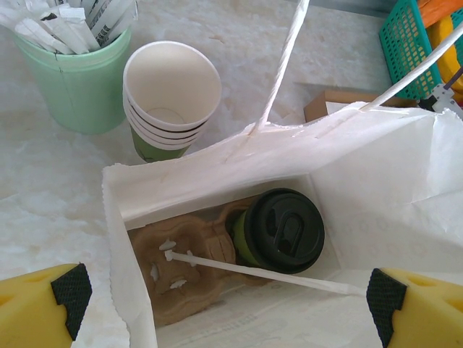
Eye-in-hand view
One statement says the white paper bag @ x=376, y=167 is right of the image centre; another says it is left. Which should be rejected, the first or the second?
the second
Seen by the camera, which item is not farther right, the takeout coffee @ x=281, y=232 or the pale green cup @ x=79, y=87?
the pale green cup
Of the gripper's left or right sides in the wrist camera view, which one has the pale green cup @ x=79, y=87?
left
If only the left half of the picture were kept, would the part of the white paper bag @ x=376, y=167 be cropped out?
yes
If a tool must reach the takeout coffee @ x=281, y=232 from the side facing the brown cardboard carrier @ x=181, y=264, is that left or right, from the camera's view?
left
